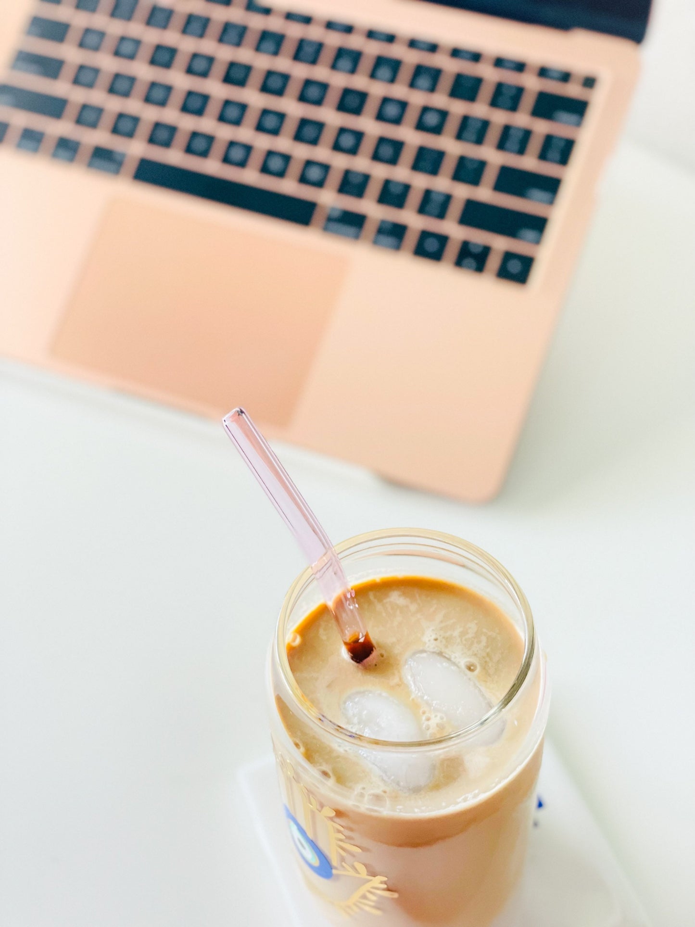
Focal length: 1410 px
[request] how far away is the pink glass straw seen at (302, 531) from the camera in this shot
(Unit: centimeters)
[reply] 41.8 centimetres
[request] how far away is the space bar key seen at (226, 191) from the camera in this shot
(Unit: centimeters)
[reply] 63.3 centimetres
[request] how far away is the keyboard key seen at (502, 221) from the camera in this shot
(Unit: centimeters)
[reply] 60.7 centimetres
